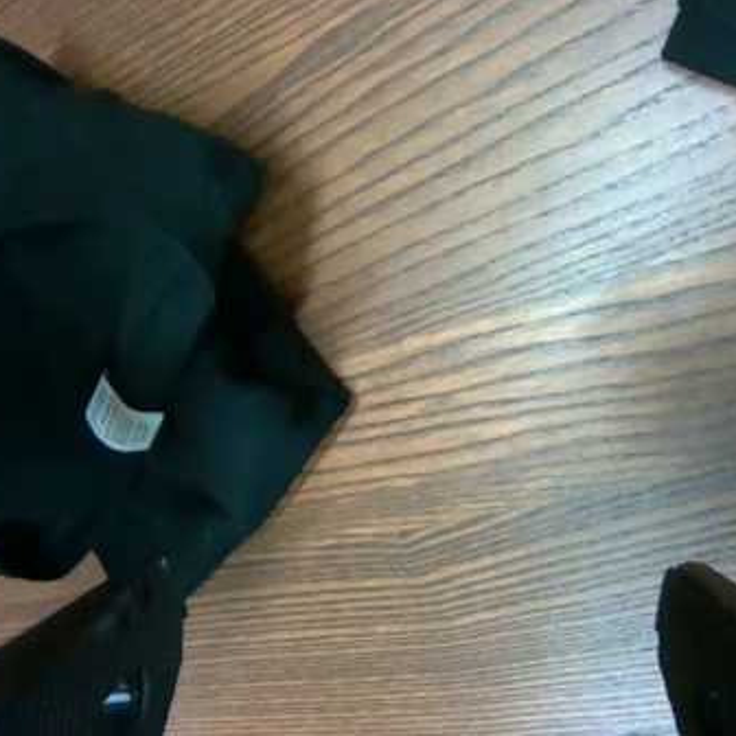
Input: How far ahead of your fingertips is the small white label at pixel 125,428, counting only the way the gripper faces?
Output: 168 millimeters
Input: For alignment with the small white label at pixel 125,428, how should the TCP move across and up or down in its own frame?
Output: 117 millimeters left / 78 millimeters down
